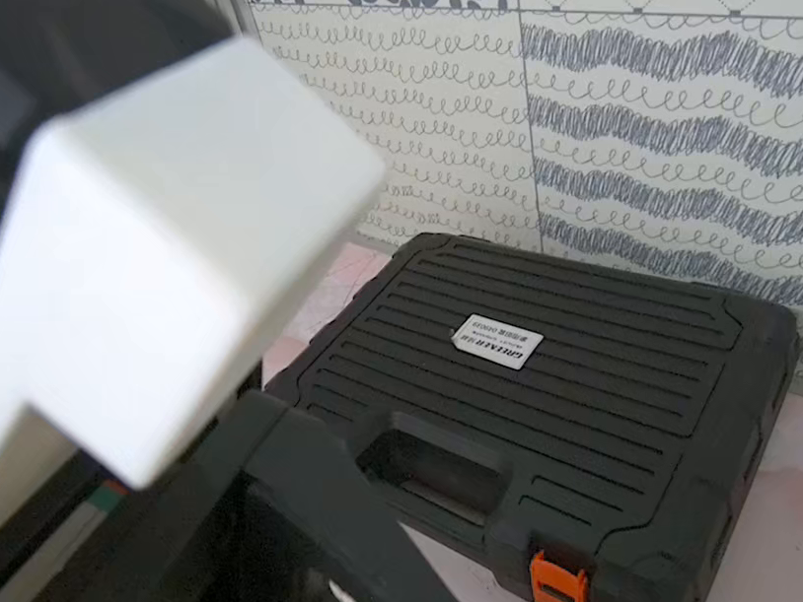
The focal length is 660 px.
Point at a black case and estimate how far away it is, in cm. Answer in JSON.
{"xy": [585, 460], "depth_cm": 44.6}
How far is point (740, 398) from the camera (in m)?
0.45
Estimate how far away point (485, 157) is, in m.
0.67
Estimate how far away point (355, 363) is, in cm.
56.8
